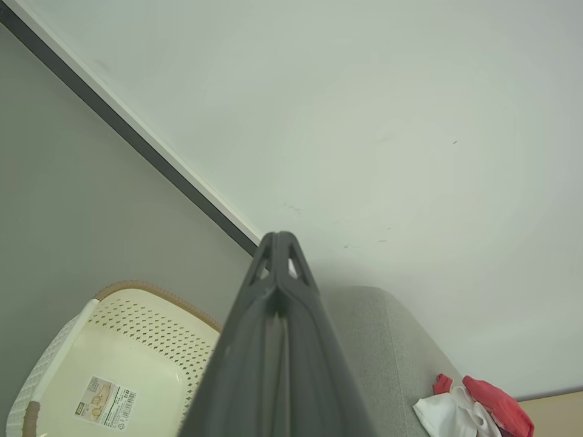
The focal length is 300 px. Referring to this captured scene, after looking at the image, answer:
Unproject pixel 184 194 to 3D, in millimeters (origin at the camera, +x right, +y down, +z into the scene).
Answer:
(-269, -60, 717)

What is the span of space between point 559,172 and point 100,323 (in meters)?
0.92

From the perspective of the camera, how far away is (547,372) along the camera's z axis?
3.867 feet

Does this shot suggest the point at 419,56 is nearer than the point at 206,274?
Yes

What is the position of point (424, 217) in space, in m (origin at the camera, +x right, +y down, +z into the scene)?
(0.322, -0.001, 0.728)

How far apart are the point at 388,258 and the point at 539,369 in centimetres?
96.9

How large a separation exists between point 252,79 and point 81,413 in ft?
2.02

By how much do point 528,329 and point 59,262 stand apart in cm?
134.2

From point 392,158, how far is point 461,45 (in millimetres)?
224

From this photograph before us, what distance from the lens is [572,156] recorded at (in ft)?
1.98

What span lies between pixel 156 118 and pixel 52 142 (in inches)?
7.77

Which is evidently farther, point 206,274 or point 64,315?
point 206,274

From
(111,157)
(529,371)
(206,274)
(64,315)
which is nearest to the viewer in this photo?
(64,315)

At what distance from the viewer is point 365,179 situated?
673 mm

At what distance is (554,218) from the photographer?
0.70 meters

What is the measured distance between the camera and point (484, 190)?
2.200ft

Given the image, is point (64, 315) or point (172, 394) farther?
point (172, 394)

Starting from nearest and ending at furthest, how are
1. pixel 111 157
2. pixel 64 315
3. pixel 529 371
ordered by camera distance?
pixel 64 315, pixel 111 157, pixel 529 371

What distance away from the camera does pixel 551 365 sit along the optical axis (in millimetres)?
1134

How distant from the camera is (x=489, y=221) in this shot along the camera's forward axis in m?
0.72

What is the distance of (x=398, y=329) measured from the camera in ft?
2.11

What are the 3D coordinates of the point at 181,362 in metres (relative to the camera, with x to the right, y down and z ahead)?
(-0.204, 0.267, 0.511)

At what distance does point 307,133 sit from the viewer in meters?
0.61
